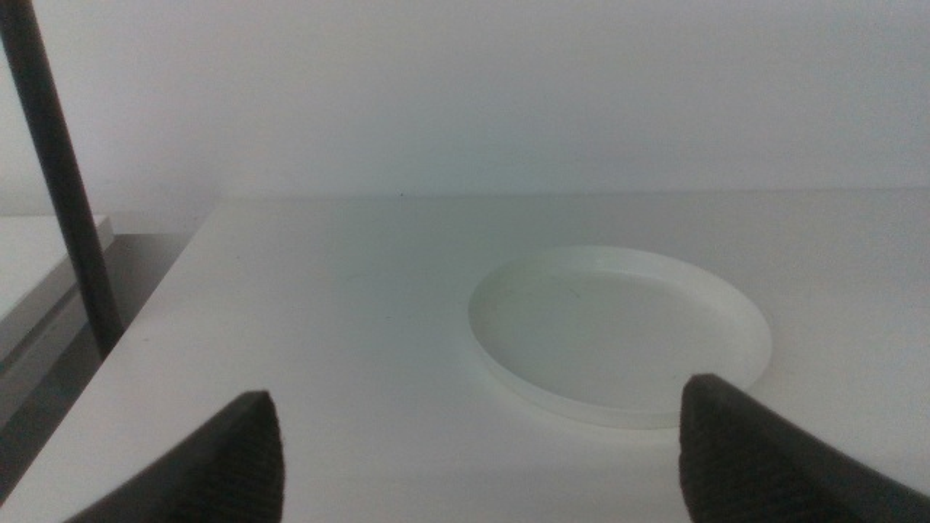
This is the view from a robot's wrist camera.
Identify whether the end effector should move up or down in the wrist image to point at the dark post at (23, 45). Answer in a sentence. Answer: To point right at the dark post at (23, 45), the image-frame shift for the gripper is up.
tcp to the dark post at (23, 45) along the approach axis, how far
Answer in a sentence. Answer: Looking down the gripper's axis, the fingertips are behind the dark post at (23, 45) by 0.277 metres.
How far should you strafe to line up with the dark post at (23, 45)? Answer in a sentence. Answer: In the left-right direction, the dark post at (23, 45) is displaced from the claw by 0.241 metres to the left.
